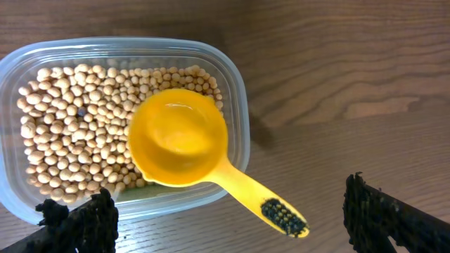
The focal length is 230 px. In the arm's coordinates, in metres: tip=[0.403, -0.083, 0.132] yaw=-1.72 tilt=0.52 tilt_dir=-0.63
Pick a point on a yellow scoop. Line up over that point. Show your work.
Yellow scoop: pixel (178, 134)
Spot straight below the gripper: (200, 180)
Error right in the picture ≈ -0.014 m
Error up in the picture ≈ 0.030 m
Picture right, in the arm's axes = (cos(yaw), sin(yaw)) = (cos(-1.72), sin(-1.72)) = (-0.149, -0.989)
Picture up, in the arm's axes = (-sin(yaw), cos(yaw)) = (0.989, -0.149)
Move = error right × picture right + error up × picture up = -0.014 × (-0.149, -0.989) + 0.030 × (0.989, -0.149) = (0.032, 0.009) m
New position = tip + move = (0.403, -0.083) + (0.032, 0.009) = (0.435, -0.074) m
Distance to move = √(0.032² + 0.009²) = 0.033 m
Lined up to begin with (within 0.02 m)? 0.033 ≥ 0.02, so no
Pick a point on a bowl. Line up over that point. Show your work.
Bowl: pixel (121, 53)
Spot straight below the gripper: (200, 180)
Error right in the picture ≈ -0.052 m
Error up in the picture ≈ 0.085 m
Picture right, in the arm's axes = (cos(yaw), sin(yaw)) = (cos(-1.72), sin(-1.72)) = (-0.149, -0.989)
Picture up, in the arm's axes = (-sin(yaw), cos(yaw)) = (0.989, -0.149)
Move = error right × picture right + error up × picture up = -0.052 × (-0.149, -0.989) + 0.085 × (0.989, -0.149) = (0.092, 0.039) m
New position = tip + move = (0.403, -0.083) + (0.092, 0.039) = (0.495, -0.044) m
Distance to move = √(0.092² + 0.039²) = 0.100 m
Lined up to begin with (within 0.02 m)? 0.100 ≥ 0.02, so no
